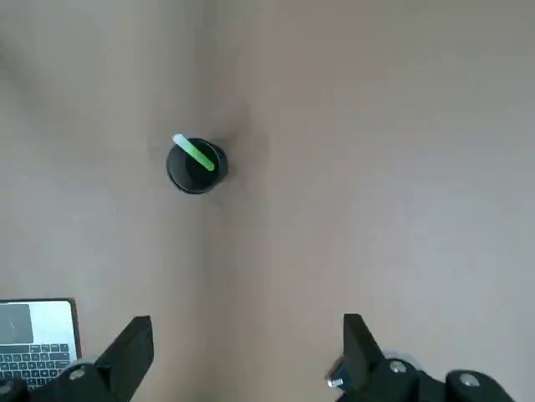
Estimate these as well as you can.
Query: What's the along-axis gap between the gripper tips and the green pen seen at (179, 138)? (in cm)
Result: 33.8 centimeters
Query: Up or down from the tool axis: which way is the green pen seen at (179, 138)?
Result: Up
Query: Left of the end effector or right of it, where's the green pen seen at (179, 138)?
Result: Left
